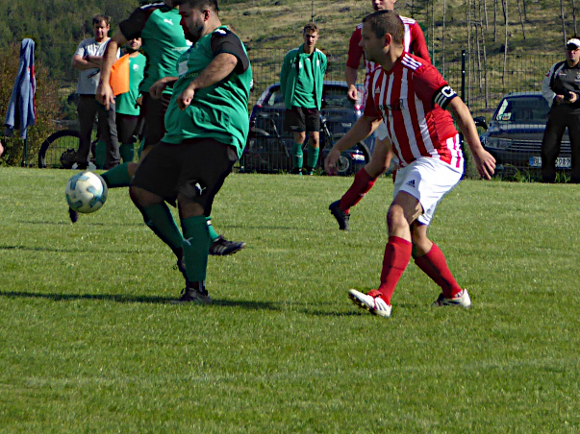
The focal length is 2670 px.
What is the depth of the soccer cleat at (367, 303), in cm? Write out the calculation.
Edges: (348, 290), (391, 309)
Physical size ≈ 23.8 cm
Size in pixels = √((391 − 348)² + (309 − 290)²) = 47 px
Distance from the camera = focal length × physical size / size in pixels = 2670 × 23.8 / 47 = 1352.0 cm
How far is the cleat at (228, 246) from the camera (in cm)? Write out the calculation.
Edges: (209, 247), (244, 246)
Physical size ≈ 22.1 cm
Size in pixels = √((244 − 209)² + (247 − 246)²) = 35 px
Distance from the camera = focal length × physical size / size in pixels = 2670 × 22.1 / 35 = 1685.9 cm
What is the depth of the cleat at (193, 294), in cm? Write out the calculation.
Edges: (177, 298), (211, 302)
Physical size ≈ 18.3 cm
Size in pixels = √((211 − 177)² + (302 − 298)²) = 34 px
Distance from the camera = focal length × physical size / size in pixels = 2670 × 18.3 / 34 = 1437.1 cm
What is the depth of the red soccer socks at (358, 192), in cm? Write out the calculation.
Edges: (368, 174), (340, 209)
Physical size ≈ 32.6 cm
Size in pixels = √((368 − 340)² + (209 − 174)²) = 45 px
Distance from the camera = focal length × physical size / size in pixels = 2670 × 32.6 / 45 = 1934.3 cm
